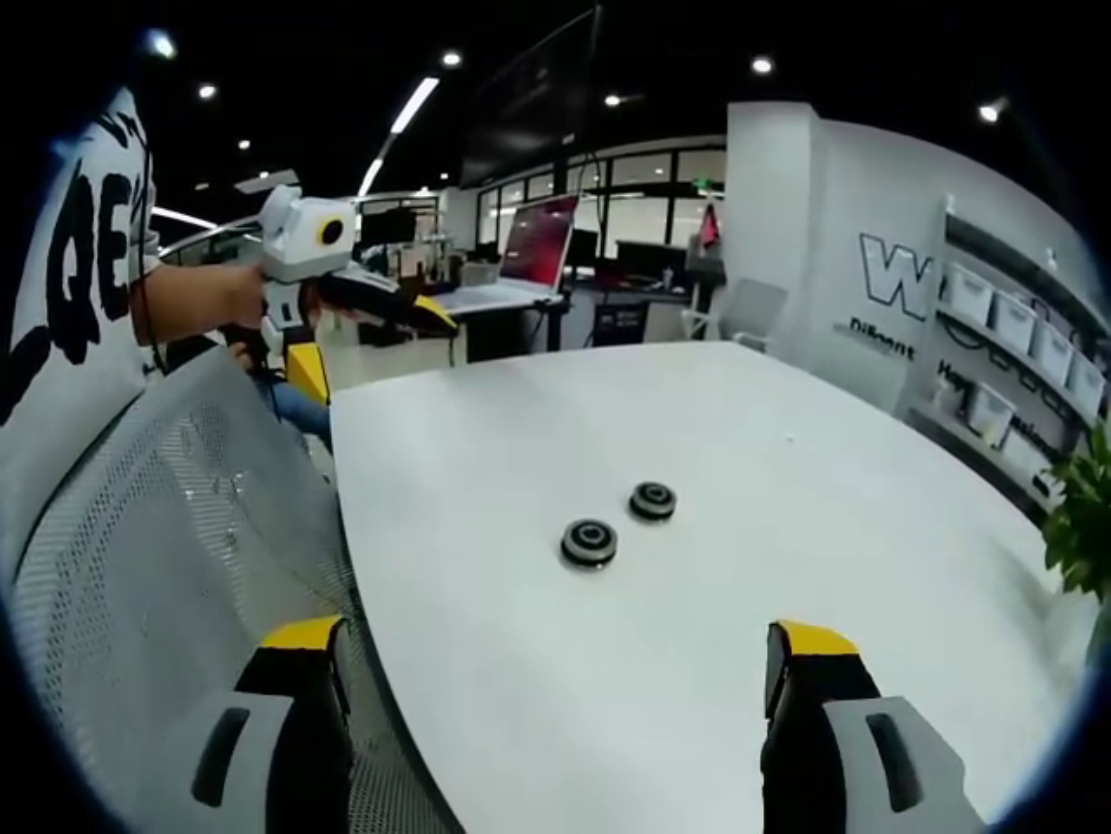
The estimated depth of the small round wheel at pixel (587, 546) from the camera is 26.7 centimeters.
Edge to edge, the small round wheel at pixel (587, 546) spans 4.1 centimeters.
